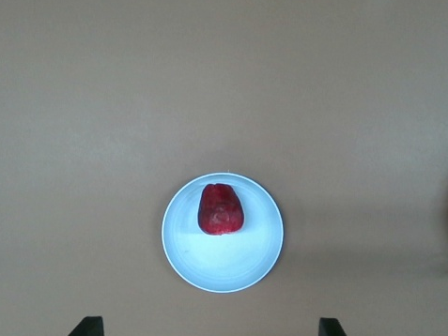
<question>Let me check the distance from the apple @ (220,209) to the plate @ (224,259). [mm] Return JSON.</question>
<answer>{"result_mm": 125}</answer>
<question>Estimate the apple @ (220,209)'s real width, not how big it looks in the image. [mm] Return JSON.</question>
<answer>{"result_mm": 64}</answer>
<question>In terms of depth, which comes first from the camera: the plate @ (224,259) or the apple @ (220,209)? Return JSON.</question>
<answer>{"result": "apple"}</answer>
